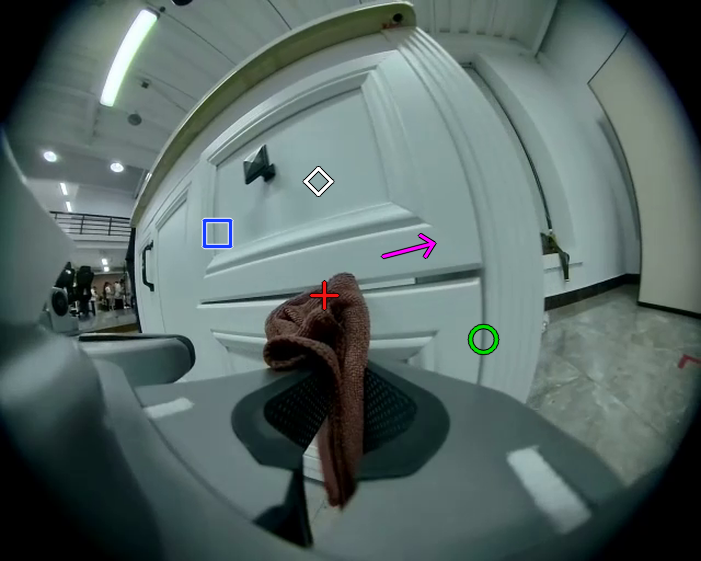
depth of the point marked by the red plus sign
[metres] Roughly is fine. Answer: 0.10 m
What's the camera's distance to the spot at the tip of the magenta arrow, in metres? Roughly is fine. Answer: 0.09 m
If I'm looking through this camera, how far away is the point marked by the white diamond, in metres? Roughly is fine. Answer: 0.12 m
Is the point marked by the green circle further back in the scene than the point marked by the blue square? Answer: no
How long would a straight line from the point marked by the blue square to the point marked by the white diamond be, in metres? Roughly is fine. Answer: 0.13 m
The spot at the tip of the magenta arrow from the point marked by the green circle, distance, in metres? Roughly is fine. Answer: 0.07 m
